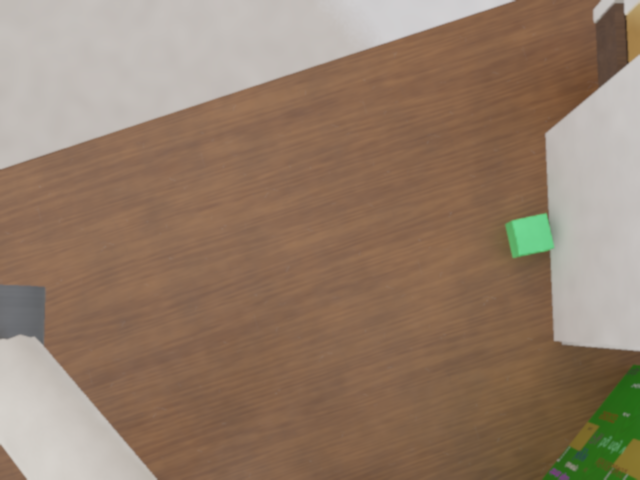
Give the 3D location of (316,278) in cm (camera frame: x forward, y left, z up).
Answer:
(95.4, 0.3, -3.8)

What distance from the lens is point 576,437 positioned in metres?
0.937

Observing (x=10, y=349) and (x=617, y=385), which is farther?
(x=617, y=385)

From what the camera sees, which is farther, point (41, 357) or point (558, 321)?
point (558, 321)

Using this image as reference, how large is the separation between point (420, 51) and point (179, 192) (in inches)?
10.95

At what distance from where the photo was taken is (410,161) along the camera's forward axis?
96.4 cm

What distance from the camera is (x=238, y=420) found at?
94.2 cm

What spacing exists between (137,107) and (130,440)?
1.104m

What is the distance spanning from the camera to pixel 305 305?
3.122 feet

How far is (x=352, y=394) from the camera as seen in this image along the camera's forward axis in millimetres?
944

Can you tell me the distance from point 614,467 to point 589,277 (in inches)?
6.17

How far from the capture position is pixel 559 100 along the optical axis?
970mm

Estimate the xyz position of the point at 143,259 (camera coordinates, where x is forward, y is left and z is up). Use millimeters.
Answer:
(955, 173, -19)

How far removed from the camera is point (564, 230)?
0.901 m

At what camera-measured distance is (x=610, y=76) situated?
832mm

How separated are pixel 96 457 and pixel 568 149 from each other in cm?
53.7
